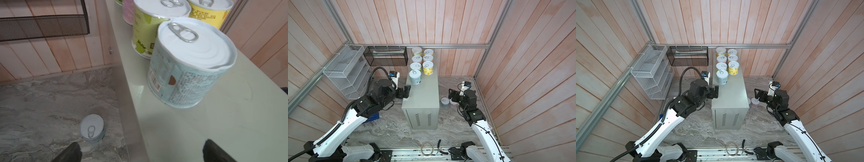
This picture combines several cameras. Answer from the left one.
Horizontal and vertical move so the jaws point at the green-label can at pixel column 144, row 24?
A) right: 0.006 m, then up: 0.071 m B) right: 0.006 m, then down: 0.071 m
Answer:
A
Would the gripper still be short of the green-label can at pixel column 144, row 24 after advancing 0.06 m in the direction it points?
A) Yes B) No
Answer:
A
